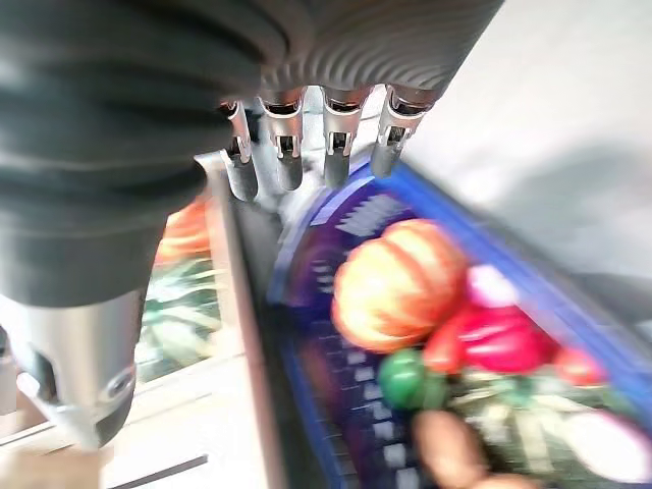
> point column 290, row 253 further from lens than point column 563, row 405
yep
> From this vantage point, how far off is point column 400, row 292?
44.5 cm
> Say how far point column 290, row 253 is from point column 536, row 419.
39.7 cm
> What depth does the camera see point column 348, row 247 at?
57.0 cm
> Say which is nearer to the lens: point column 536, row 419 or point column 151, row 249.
point column 151, row 249
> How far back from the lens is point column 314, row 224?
51.9 cm
